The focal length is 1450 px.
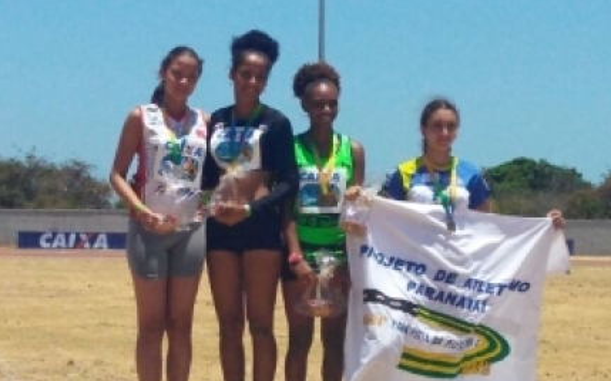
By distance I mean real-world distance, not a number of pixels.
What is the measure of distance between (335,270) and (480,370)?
88cm

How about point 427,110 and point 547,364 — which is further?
point 547,364

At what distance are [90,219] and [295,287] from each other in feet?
197

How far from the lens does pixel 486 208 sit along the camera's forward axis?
7.49 meters

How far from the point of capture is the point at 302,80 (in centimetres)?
743

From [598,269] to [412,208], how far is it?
38.0 meters

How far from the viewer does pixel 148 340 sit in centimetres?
724

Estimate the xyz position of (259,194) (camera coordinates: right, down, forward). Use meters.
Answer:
(-0.22, 0.02, 7.08)

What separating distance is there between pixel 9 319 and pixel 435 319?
14.4m

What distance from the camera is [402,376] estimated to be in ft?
23.5

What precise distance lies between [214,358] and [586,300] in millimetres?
12672

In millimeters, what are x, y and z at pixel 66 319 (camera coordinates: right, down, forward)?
(-3461, 1863, 20820)

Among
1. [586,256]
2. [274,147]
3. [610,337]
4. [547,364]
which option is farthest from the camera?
[586,256]

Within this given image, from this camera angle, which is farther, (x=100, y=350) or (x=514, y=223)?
(x=100, y=350)

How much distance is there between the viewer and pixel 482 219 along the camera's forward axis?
7261 mm

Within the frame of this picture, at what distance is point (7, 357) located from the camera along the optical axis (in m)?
15.6

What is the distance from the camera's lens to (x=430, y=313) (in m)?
7.17

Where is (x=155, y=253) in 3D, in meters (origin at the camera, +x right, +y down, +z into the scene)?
(-0.74, 0.31, 7.10)

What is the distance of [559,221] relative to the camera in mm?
7332

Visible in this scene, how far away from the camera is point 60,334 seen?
18.4 metres

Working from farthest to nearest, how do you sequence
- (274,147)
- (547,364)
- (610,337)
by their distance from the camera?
(610,337) > (547,364) > (274,147)

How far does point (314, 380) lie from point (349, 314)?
22.3 ft

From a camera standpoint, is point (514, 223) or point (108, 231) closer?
point (514, 223)
